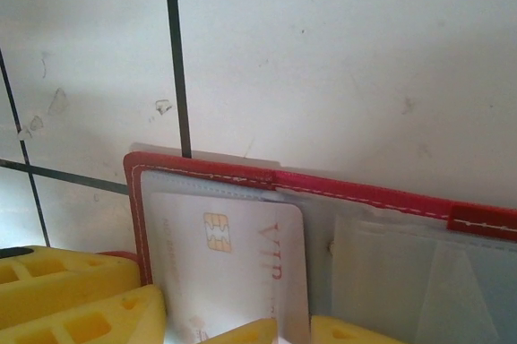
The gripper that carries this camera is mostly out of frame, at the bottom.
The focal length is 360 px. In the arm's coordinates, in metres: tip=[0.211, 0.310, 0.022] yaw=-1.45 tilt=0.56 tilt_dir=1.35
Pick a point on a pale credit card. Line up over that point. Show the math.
Pale credit card: at (234, 265)
Where the gripper would land: (298, 331)
Error right in the picture ≈ -0.020 m
Error up in the picture ≈ 0.015 m
Picture right, in the arm's axes = (cos(yaw), sin(yaw)) = (cos(-1.45), sin(-1.45)) = (0.121, -0.993)
Picture up, in the arm's axes = (-sin(yaw), cos(yaw)) = (0.993, 0.121)
Move = error right * picture right + error up * picture up = -0.020 * (0.121, -0.993) + 0.015 * (0.993, 0.121) = (0.012, 0.022) m
Target = tip + move = (0.211, 0.310) + (0.012, 0.022) = (0.223, 0.332) m
Distance to move = sqrt(0.012^2 + 0.022^2) = 0.025 m
Lined up before the move (within 0.02 m)? 0.025 >= 0.02, so no
